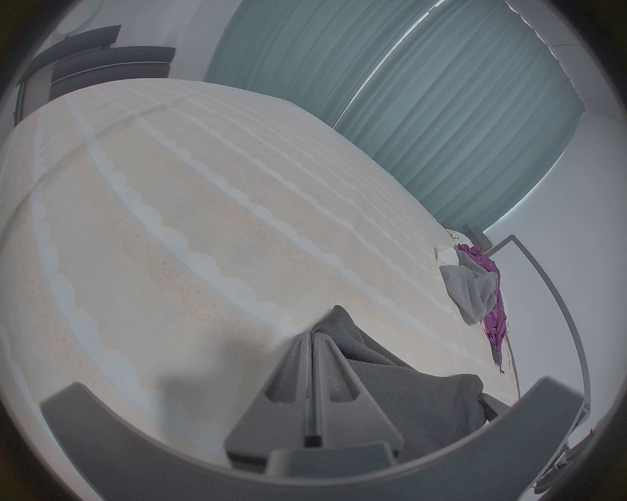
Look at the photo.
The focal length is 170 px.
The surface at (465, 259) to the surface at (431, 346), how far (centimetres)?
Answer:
The distance is about 39.2 cm.
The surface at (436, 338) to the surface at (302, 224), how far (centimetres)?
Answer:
The distance is about 24.0 cm.
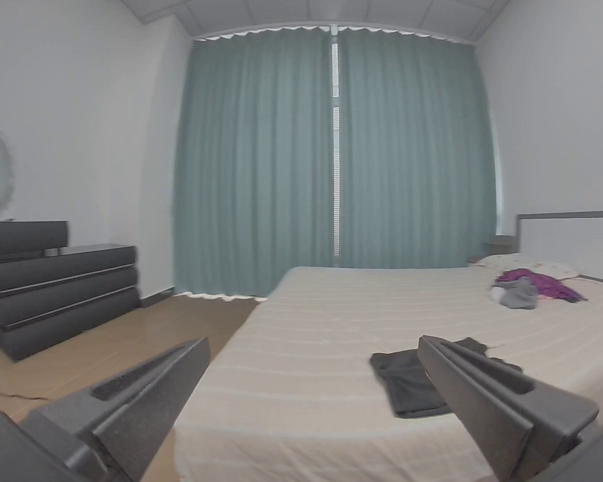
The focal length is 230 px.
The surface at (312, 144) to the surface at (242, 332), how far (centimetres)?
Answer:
The distance is about 178.5 cm.
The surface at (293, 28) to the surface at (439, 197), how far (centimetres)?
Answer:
The distance is about 235.5 cm.
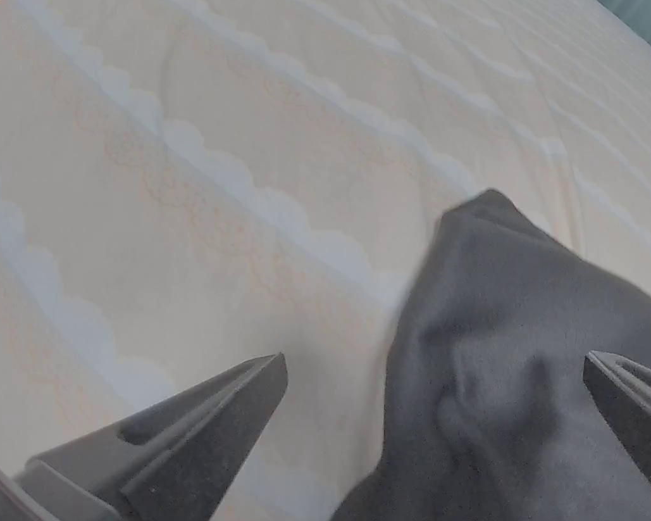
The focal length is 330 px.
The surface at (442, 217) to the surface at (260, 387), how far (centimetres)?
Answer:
The distance is about 10.3 cm.
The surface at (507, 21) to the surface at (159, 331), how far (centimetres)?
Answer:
The distance is about 41.5 cm.
